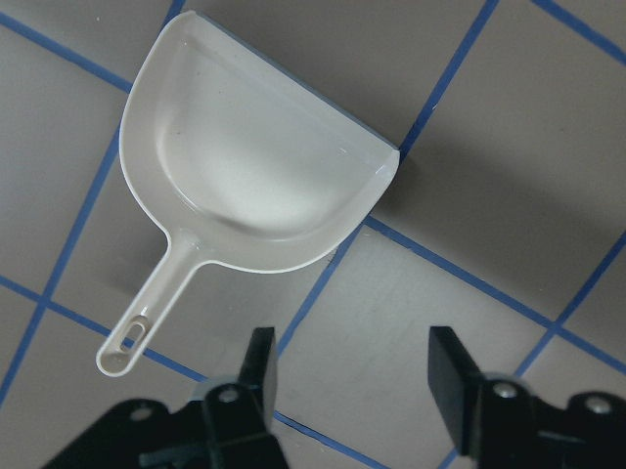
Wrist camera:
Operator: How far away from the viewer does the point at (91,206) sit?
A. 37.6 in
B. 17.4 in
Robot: B.
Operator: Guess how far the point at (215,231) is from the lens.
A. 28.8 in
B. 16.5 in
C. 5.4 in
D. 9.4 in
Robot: B.
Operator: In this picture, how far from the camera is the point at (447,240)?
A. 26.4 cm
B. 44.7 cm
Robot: B.
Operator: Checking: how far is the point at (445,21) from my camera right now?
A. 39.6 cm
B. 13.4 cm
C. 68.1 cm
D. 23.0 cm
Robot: A.
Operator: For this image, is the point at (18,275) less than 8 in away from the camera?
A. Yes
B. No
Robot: B.
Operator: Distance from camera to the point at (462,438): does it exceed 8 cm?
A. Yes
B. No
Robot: A.
